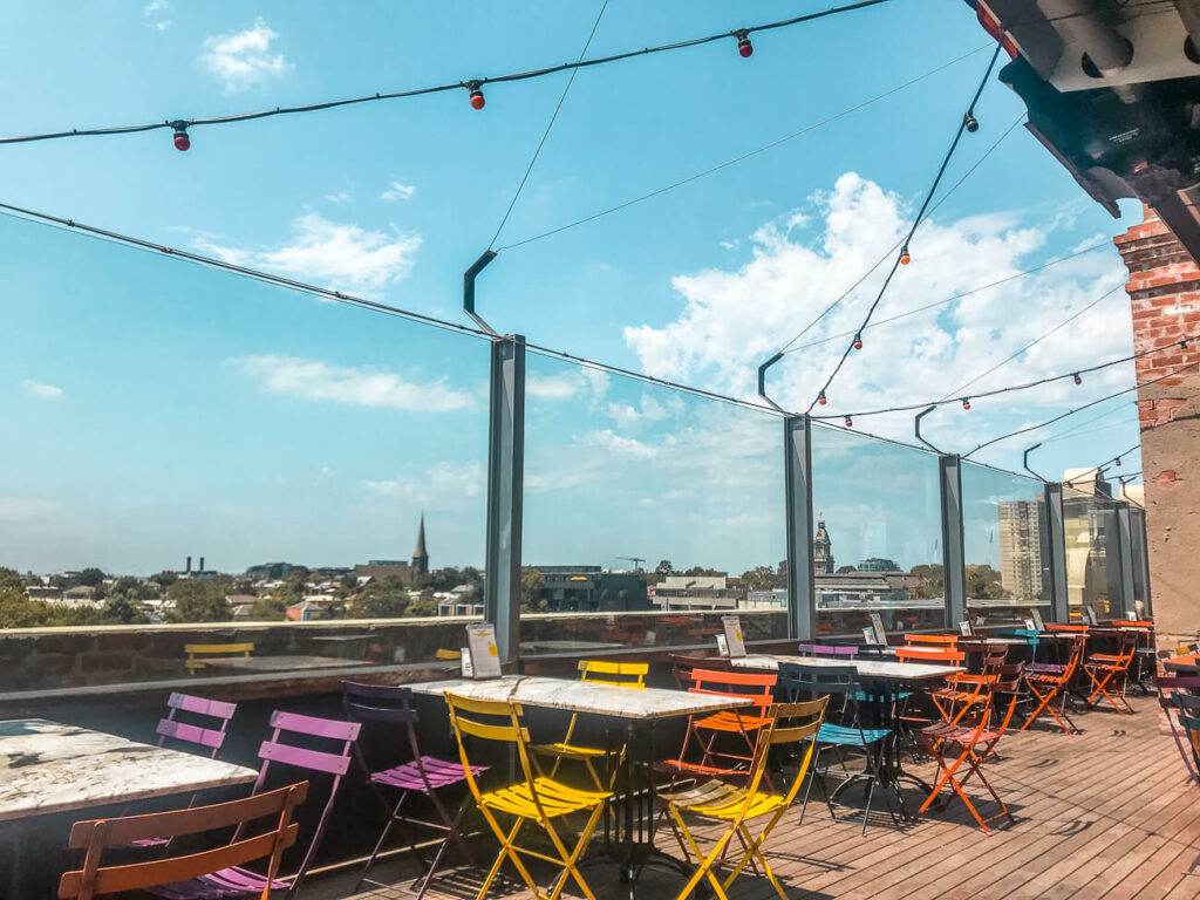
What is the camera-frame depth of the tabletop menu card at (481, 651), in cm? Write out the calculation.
Edges: (479, 623), (488, 678)
True size across the view ≈ 31.2 cm
Apparent size = √((488 - 479)² + (678 - 623)²) = 56 px
Focal length ≈ 850 px
Depth = focal length × true size / apparent size = 850 × 31.2 / 56 = 473.6 cm
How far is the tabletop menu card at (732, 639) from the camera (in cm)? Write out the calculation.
Edges: (729, 615), (738, 658)
True size across the view ≈ 32.6 cm
Apparent size = √((738 - 729)² + (658 - 615)²) = 44 px
Depth = focal length × true size / apparent size = 850 × 32.6 / 44 = 629.8 cm
